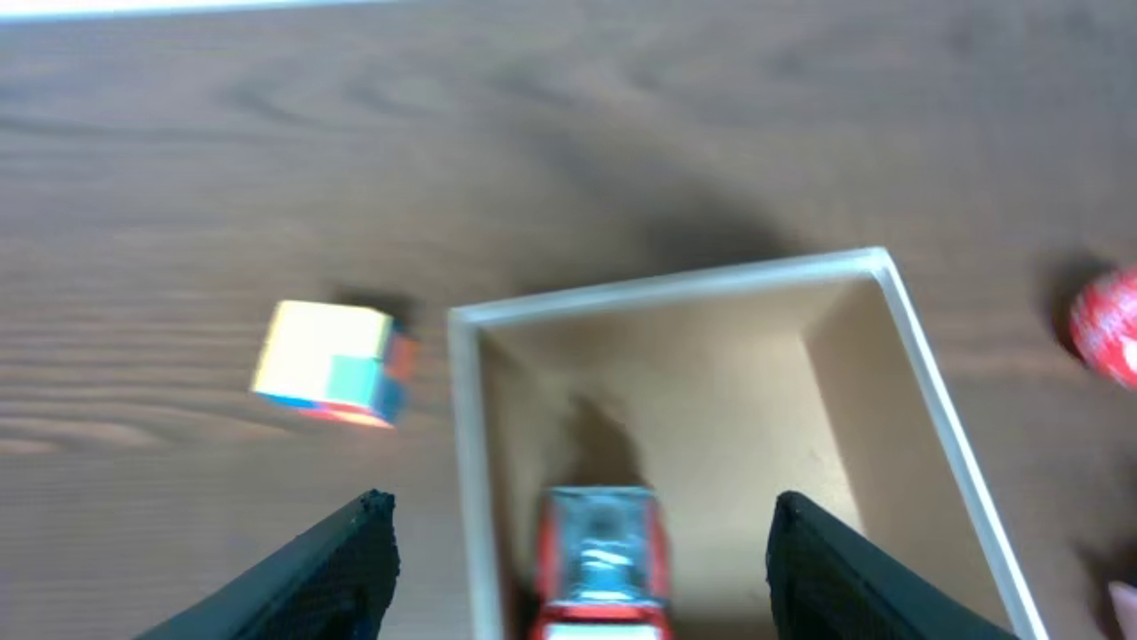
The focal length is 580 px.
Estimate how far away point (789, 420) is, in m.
0.32
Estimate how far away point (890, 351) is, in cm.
24.3
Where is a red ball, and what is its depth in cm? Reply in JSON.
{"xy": [1104, 313], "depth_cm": 29.6}
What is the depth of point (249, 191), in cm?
38.2
